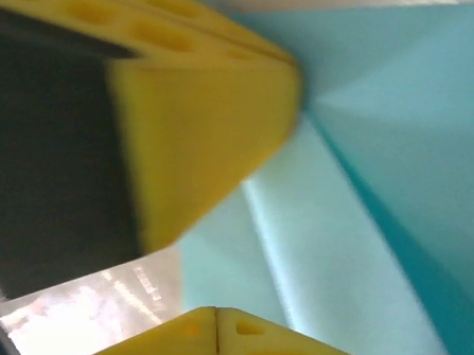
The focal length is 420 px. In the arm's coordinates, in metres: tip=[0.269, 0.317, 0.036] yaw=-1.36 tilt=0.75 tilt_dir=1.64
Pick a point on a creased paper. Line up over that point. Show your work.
Creased paper: pixel (424, 125)
Where the gripper would land: (276, 282)
Offset right in the image ≈ 0.030 m
Offset up in the image ≈ 0.048 m
Image right, in the arm's axes = (cos(yaw), sin(yaw)) = (cos(-1.36), sin(-1.36)) = (0.209, -0.978)
Image up, in the arm's axes = (-sin(yaw), cos(yaw)) = (0.978, 0.209)
Move = offset right · image right + offset up · image up = 0.030 · (0.209, -0.978) + 0.048 · (0.978, 0.209) = (0.053, -0.019) m
Goal = tip + move = (0.269, 0.317) + (0.053, -0.019) = (0.322, 0.298) m
Length of the move = √(0.053² + (-0.019)²) = 0.056 m
Lined up before the move (within 0.02 m)? 0.056 ≥ 0.02, so no
